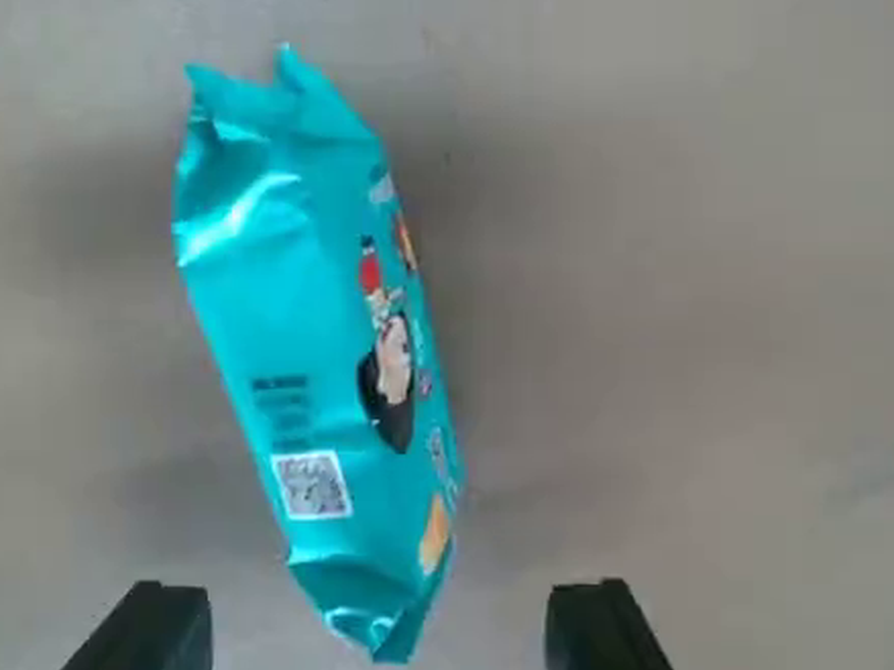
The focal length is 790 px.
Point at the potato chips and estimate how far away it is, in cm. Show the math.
Location: (316, 369)
Edge pixels: (241, 79), (415, 646)
Size in pixels = sqrt((415 - 241)^2 + (646 - 79)^2) = 593 px
Real size ≈ 12.2 cm
Distance from the camera = focal length * real size / size in pixels = 790 * 12.2 / 593 = 16.3 cm
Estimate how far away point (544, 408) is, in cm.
21.5
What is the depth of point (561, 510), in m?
0.226
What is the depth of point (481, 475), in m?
0.218
